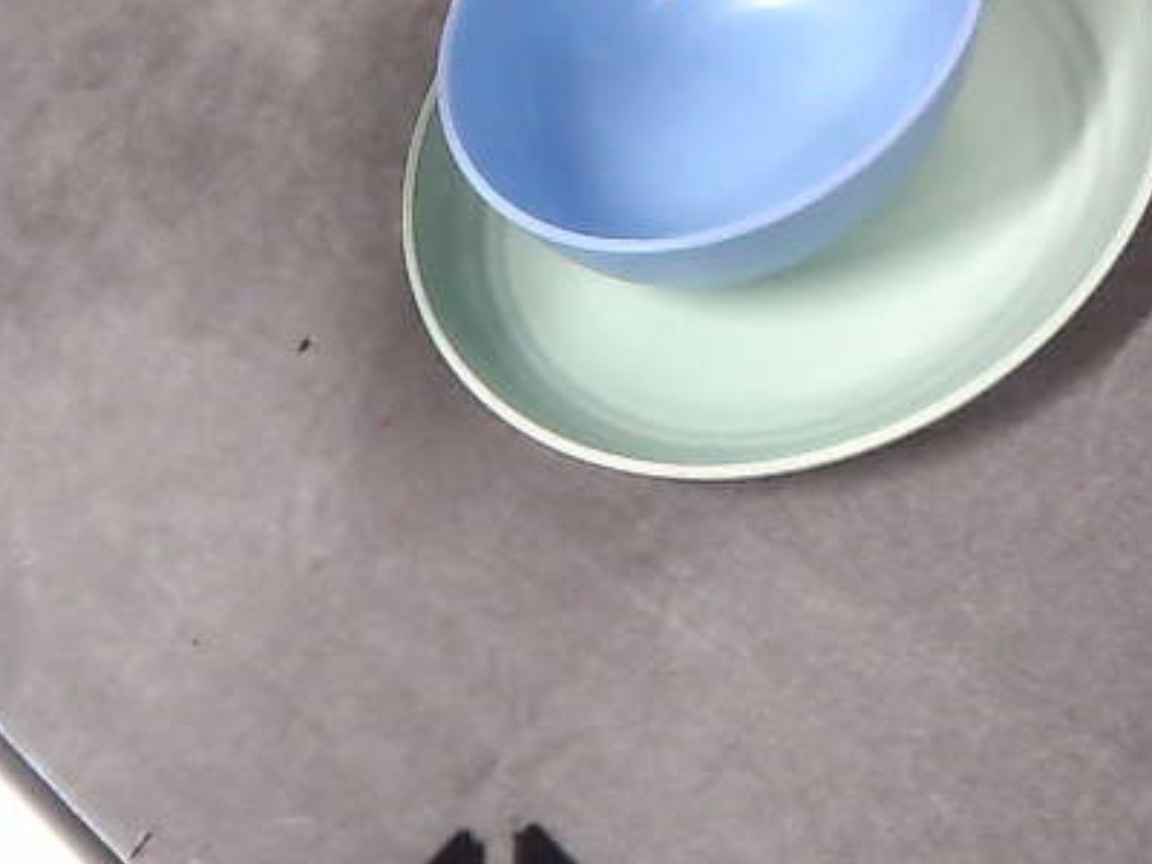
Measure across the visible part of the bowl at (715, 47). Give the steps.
Physical size ≈ 12.9 cm
Edge pixels: (436, 80), (951, 80)
Size in the image = 951 − 436 = 515 px
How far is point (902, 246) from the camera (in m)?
0.34
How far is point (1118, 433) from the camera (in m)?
0.30
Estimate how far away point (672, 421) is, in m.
0.34
